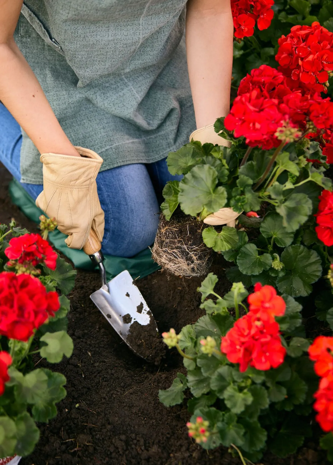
- the soil clump camera depth: 97.7 centimetres.
- est. distance the tan leather glove near (x=73, y=195) to the glove cuff near (x=209, y=136): 24.4 centimetres.
- the green kneeling pad z distance from camera: 115.5 centimetres.
- viewer distance to the garden trowel: 104.8 centimetres.
- depth at the glove cuff near (x=209, y=136): 98.4 centimetres.
- estimated depth of the surface at (x=213, y=326): 82.2 centimetres.
- distance camera to the tan leather glove near (x=73, y=195): 95.9 centimetres.
